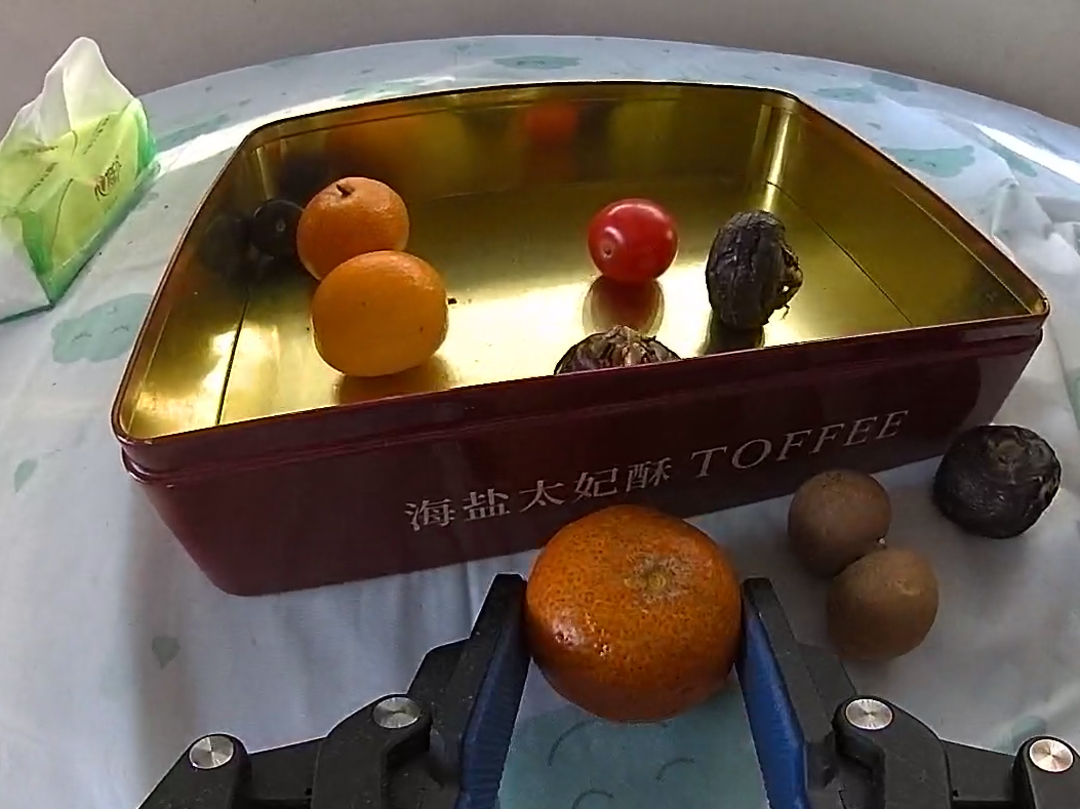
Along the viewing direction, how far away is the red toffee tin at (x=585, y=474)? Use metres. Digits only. 0.127
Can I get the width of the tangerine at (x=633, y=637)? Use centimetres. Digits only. 3.8
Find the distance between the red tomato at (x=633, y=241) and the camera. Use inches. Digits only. 7.9
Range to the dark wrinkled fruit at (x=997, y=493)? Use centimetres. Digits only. 14.2
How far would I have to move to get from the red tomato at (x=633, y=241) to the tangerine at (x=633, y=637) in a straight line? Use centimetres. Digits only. 13.8
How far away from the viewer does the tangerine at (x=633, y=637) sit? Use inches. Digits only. 3.9
